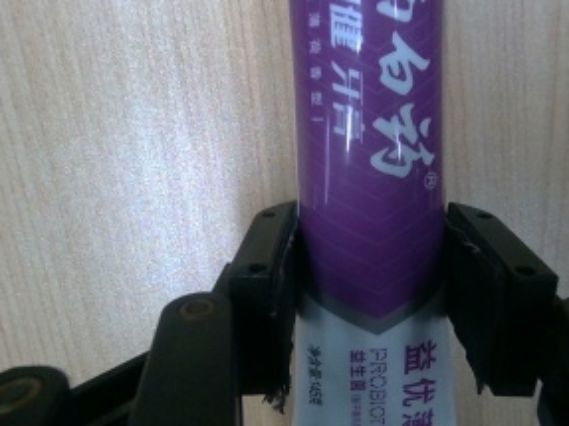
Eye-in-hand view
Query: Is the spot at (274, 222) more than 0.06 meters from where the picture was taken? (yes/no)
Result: Yes
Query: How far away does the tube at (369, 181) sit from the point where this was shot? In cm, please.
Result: 7.1
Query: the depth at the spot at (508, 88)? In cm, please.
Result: 9.8
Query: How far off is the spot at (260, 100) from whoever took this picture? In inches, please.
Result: 4.0
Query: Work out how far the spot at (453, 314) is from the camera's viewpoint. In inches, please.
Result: 3.2
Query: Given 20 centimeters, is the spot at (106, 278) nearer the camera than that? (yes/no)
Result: Yes
